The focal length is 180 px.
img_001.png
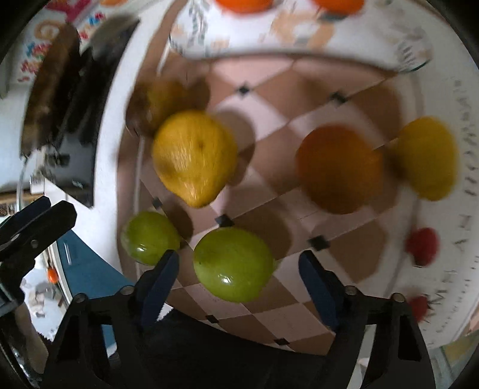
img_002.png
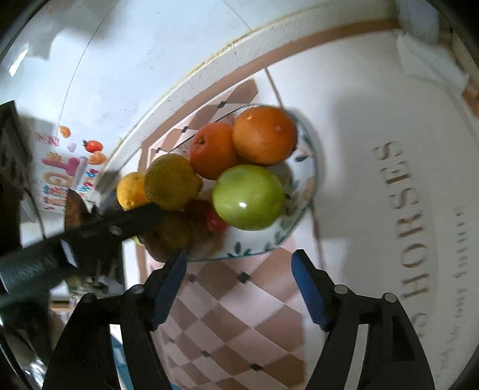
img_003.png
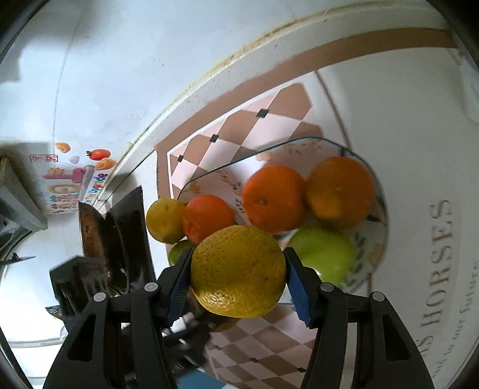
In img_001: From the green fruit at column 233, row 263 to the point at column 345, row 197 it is 7.8 cm.
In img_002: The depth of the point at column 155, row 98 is 28.5 cm.
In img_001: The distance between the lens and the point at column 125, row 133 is 20.2 cm.
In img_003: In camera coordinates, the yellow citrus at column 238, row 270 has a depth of 8.4 cm.
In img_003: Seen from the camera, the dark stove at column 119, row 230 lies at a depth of 38.5 cm.
